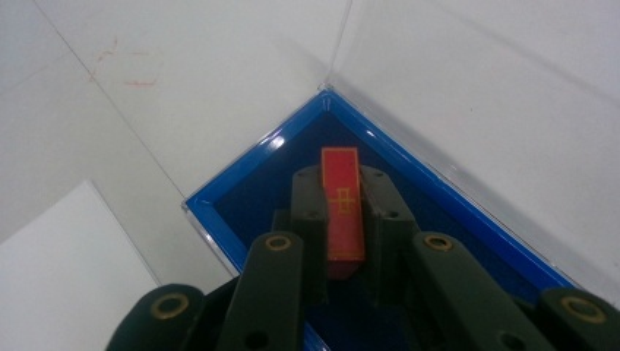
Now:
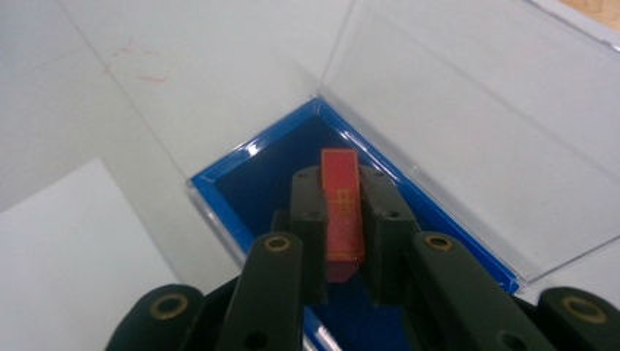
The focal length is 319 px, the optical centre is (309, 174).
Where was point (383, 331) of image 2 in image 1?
out of view
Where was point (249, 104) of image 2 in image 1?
[250, 103]
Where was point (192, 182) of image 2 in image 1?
[188, 205]
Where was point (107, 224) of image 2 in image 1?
[101, 257]
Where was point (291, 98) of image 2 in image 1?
[298, 91]
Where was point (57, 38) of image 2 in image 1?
[38, 47]
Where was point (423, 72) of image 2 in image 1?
[452, 45]
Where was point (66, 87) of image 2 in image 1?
[50, 101]
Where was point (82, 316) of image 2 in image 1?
out of view
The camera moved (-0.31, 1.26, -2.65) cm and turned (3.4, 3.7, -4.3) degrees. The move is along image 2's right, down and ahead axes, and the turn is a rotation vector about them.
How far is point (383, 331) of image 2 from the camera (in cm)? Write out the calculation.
Same point in image 1: out of view, so can't triangulate
Depth by eye ~ 12.5 cm
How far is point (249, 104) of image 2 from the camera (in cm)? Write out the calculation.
Same point in image 1: (250, 103)
Lens distortion: small
With the camera's turn undone = (250, 103) rotated by (-3.4, -3.7, 4.3) degrees = (234, 117)
Shift in x = 234 - 249 = -15 px
Pixels from centre = 234 - 309 = -75 px
Depth = (focal length * move right - pixels from centre * move ahead) / shift = (319 * (-0.31) - (-75) * (-2.65)) / (-15) = (-98.89 - 198.75) / (-15) = -297.64 / (-15) = 19.8 cm
